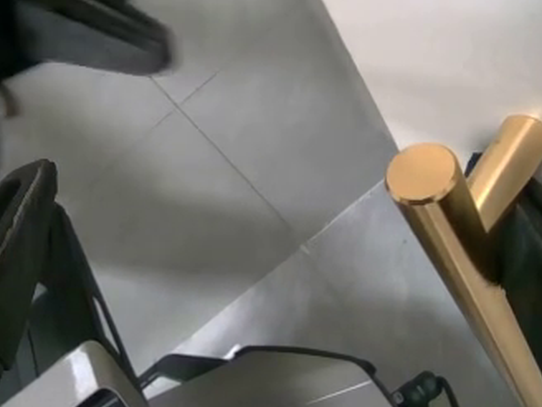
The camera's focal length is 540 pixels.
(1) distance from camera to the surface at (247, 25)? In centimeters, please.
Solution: Roughly 61.2 centimeters.
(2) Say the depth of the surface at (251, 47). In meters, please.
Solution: Roughly 0.632 meters.
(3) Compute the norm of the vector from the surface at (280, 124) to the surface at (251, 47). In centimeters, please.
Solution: Roughly 12.4 centimeters.
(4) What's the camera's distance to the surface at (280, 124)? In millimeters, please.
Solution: Roughly 721 millimeters.
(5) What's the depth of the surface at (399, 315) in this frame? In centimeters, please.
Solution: Roughly 78.3 centimeters.
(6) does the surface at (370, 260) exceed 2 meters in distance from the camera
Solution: No.
